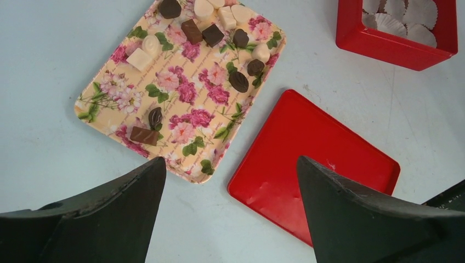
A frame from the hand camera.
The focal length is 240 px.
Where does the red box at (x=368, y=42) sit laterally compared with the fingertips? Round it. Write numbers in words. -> right: nine inches
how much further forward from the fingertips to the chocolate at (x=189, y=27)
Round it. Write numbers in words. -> eleven inches
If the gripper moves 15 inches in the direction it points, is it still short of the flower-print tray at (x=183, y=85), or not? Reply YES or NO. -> NO
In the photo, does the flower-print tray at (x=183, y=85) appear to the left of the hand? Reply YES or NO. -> YES
